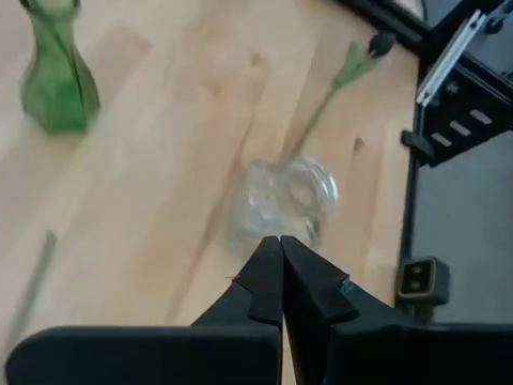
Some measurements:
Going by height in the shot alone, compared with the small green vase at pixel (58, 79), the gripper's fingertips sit lower.
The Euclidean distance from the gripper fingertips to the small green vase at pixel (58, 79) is 25 centimeters.
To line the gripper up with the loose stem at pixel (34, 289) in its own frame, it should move 18 centimeters to the left and 11 centimeters down.
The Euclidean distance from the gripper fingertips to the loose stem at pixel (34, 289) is 24 centimeters.
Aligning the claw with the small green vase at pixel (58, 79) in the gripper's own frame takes 16 centimeters to the left and 5 centimeters up.
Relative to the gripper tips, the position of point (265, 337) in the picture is lower.
